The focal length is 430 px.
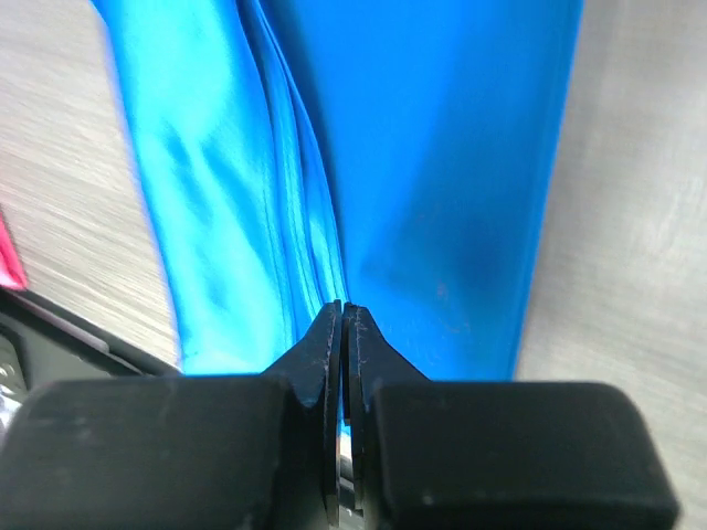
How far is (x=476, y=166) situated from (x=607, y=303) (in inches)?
2.48

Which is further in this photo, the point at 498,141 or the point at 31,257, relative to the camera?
the point at 31,257

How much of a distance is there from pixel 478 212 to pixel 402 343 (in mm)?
65

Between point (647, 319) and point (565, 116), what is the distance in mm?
71

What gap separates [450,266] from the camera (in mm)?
158

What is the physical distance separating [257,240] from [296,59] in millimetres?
73

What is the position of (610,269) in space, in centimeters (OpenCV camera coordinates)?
(8.2, 0.2, 13.8)

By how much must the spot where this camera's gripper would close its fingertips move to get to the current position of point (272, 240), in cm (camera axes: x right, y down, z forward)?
(-3.2, -2.8, 3.0)

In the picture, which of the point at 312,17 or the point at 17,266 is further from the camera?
the point at 17,266

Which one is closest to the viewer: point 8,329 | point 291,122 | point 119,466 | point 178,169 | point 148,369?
point 119,466

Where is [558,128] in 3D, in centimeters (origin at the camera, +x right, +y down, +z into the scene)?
(6.0, -4.0, 12.6)

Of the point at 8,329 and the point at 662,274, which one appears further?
the point at 8,329

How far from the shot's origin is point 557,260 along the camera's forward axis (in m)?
0.144

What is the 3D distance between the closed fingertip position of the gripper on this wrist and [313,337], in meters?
0.040

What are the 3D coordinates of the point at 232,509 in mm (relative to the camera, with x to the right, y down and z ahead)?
(-9, 18, 31)

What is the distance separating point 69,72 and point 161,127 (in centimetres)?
6.8

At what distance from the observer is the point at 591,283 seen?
142 millimetres

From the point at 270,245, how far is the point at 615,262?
12.7cm

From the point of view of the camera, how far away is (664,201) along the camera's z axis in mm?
124

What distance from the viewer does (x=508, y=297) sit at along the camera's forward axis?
0.153 metres

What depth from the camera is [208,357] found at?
0.228 meters

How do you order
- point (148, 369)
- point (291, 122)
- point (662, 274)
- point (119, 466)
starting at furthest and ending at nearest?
1. point (148, 369)
2. point (291, 122)
3. point (662, 274)
4. point (119, 466)

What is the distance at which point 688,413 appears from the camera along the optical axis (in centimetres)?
14.6

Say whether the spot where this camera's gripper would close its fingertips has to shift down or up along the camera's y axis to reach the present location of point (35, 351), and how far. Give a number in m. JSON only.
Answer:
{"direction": "down", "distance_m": 0.050}

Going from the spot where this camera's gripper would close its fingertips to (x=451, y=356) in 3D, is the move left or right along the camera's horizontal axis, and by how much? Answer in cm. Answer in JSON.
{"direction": "right", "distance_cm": 4.1}

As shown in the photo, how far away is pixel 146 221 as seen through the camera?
22.2 cm

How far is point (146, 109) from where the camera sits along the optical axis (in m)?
0.179
